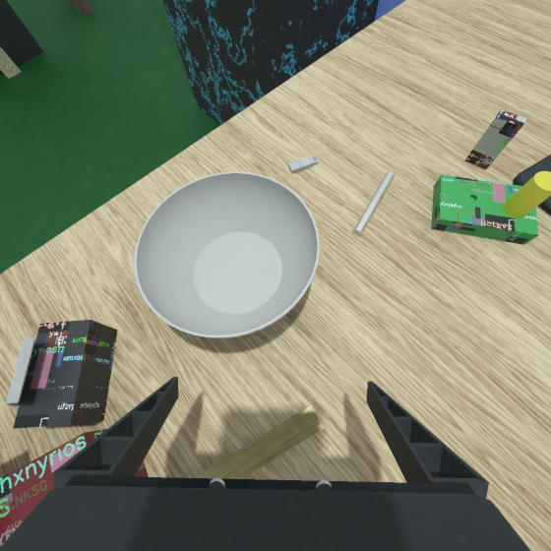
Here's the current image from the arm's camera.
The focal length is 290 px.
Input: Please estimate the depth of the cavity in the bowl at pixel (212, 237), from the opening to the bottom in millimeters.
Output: 51
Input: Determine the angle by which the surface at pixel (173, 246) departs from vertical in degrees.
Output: 35
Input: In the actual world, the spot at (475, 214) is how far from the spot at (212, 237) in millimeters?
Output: 250
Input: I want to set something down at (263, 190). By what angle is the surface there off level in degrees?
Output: 71
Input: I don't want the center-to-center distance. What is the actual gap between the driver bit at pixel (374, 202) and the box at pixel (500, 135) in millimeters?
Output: 81
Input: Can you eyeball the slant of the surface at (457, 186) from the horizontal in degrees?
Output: 0
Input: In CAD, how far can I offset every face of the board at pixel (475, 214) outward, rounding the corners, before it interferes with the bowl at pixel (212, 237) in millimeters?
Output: 126
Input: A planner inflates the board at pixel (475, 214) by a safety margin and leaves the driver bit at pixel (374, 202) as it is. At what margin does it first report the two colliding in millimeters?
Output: 41
